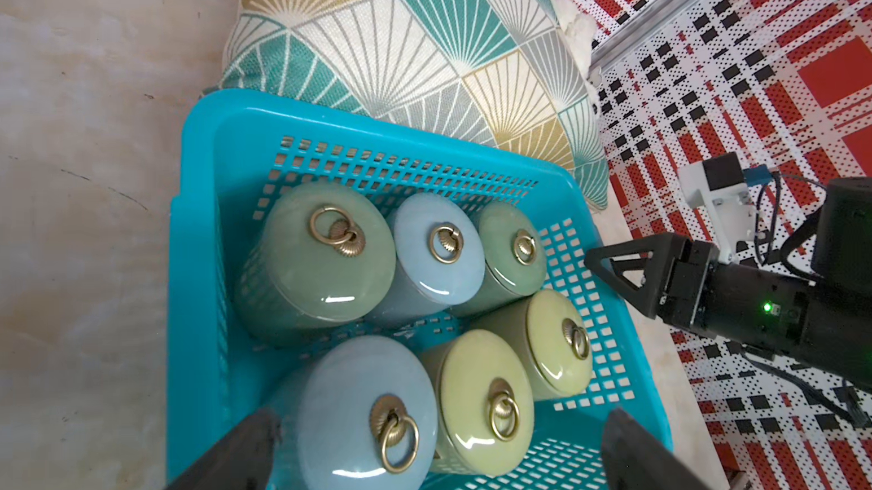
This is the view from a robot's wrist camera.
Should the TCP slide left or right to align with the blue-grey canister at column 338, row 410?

left

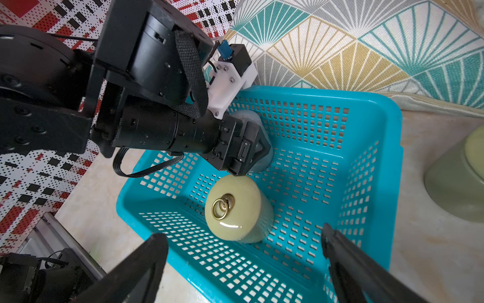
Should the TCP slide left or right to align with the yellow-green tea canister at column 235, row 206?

left

